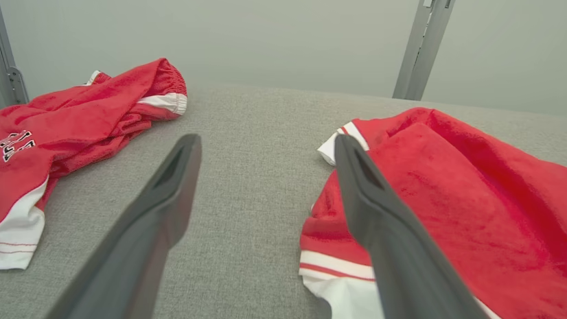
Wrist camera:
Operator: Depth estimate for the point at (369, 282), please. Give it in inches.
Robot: About 8.7 inches.
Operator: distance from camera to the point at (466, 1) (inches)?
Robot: About 28.3 inches.
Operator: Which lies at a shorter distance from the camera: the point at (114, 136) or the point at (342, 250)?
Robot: The point at (342, 250).
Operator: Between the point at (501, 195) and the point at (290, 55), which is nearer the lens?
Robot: The point at (501, 195).
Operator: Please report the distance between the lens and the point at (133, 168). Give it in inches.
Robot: About 12.1 inches.
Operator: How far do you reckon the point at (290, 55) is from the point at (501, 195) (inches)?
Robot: About 22.6 inches.
